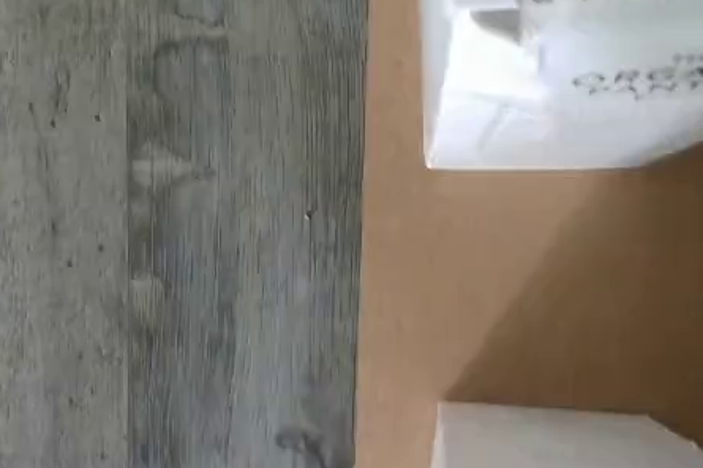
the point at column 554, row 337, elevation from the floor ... 7 cm
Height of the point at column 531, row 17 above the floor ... 25 cm
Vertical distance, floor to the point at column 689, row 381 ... 8 cm
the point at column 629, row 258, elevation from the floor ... 7 cm
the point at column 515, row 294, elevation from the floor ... 7 cm
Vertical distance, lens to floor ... 37 cm
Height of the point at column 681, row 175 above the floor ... 7 cm
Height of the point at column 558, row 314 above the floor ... 7 cm
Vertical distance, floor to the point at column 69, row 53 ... 0 cm
